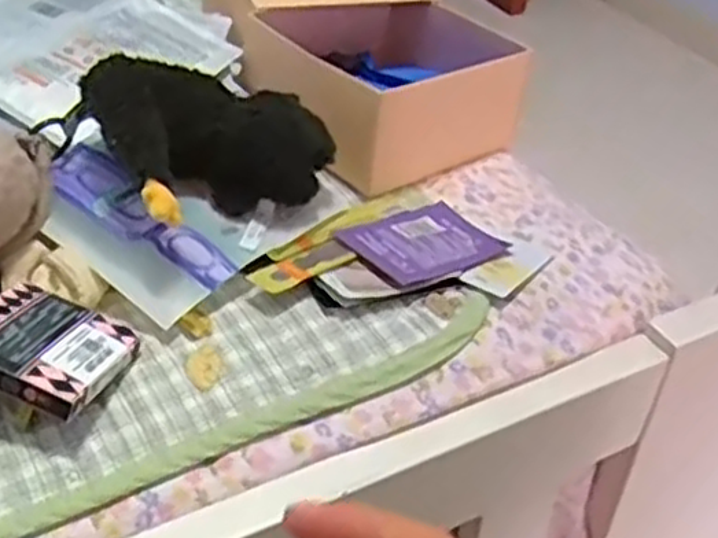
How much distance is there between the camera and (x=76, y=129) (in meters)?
0.548

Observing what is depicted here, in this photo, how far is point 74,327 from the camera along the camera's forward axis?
45.0 centimetres

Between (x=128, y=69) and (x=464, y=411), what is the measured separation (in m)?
0.273

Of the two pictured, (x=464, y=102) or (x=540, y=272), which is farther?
(x=464, y=102)

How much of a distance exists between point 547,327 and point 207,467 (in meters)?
0.207

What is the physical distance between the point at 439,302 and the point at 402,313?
2.4cm

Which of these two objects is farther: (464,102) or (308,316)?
(464,102)

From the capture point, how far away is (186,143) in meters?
0.531

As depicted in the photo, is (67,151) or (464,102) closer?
(67,151)

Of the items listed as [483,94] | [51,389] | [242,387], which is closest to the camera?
[51,389]

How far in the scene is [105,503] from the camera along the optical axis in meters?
0.408

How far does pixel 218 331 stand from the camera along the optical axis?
1.591ft

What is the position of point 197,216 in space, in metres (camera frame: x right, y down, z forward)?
(-0.095, -0.031, 0.522)

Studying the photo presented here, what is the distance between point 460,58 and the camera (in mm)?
701

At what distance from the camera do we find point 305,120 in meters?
0.528

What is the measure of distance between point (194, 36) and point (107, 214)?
20.6 centimetres

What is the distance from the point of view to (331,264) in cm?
51.5

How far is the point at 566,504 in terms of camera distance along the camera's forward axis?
601mm

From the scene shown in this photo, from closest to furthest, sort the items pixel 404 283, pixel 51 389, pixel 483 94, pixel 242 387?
pixel 51 389 → pixel 242 387 → pixel 404 283 → pixel 483 94

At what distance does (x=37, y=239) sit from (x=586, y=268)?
0.328 meters

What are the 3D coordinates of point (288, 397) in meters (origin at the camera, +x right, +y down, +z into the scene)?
(-0.036, 0.066, 0.455)

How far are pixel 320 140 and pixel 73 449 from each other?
0.740ft

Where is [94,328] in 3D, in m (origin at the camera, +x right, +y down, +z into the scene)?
(-0.136, 0.031, 0.456)
